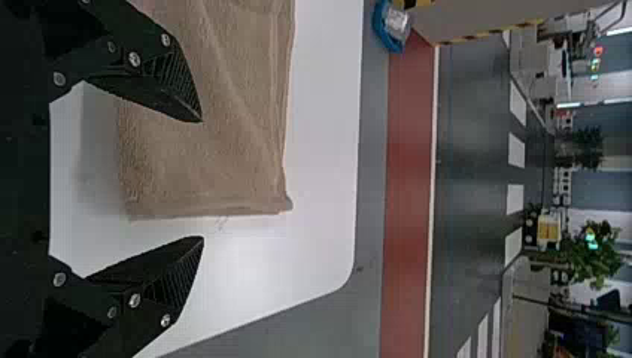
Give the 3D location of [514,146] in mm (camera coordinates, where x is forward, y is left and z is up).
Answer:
(6216, -3752, 595)

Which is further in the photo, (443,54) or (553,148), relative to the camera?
(553,148)

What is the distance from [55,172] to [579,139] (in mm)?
15356

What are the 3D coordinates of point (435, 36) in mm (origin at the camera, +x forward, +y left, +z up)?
(2601, -930, 1141)

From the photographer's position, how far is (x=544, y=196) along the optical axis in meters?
10.693

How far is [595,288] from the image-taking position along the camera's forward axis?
674.8cm

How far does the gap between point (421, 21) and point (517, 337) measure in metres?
7.099

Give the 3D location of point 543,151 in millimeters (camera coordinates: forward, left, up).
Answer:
(10238, -7095, 839)

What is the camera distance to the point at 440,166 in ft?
10.056

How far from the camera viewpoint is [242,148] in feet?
0.954

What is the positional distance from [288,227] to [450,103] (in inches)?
129.49

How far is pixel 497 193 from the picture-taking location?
198.71 inches

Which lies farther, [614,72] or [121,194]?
[614,72]

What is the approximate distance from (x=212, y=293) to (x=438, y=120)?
3.014 m

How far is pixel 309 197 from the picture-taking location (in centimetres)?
38.3

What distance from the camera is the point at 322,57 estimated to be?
0.399m

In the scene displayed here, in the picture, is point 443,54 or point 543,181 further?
point 543,181

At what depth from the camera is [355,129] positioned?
1.495 feet

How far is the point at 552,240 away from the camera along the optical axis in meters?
7.072

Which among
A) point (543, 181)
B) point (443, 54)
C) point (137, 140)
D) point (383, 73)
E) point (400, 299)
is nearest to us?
point (137, 140)

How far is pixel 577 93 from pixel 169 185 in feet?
49.563

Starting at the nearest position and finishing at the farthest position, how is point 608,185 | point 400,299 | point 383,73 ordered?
point 383,73
point 400,299
point 608,185

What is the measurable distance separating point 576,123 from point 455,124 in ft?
39.162
